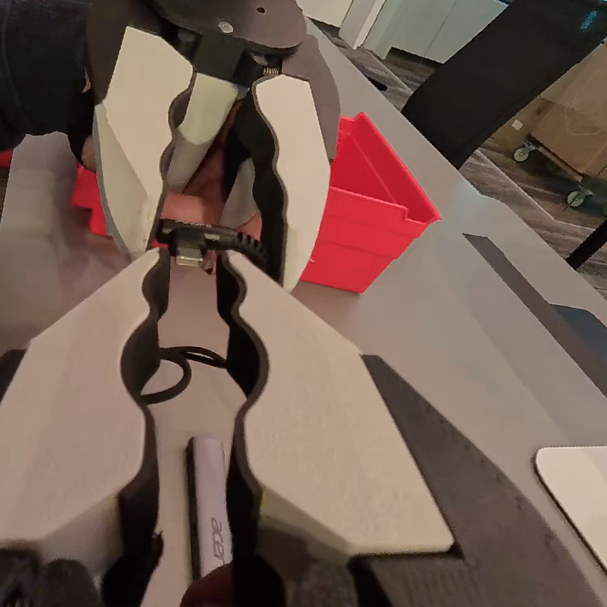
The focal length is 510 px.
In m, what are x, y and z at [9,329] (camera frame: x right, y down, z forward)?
(-0.188, 0.017, 0.291)

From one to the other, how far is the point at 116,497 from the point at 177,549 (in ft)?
0.71

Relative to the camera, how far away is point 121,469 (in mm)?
68

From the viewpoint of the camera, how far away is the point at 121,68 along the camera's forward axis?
16.2 cm

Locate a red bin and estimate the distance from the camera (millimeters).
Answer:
(361,217), 433 millimeters

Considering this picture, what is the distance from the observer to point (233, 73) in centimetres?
20.7

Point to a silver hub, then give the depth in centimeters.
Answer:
(211, 524), 26.1 centimeters

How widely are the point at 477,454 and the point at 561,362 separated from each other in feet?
1.84

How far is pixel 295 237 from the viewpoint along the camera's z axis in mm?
169

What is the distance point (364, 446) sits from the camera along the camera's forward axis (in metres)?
0.08

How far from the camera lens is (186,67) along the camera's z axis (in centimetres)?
17.6

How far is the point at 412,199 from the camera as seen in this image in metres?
0.48

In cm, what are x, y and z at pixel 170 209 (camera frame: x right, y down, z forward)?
(-6.5, -4.5, 23.5)

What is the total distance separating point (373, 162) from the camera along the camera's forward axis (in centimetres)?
55.1
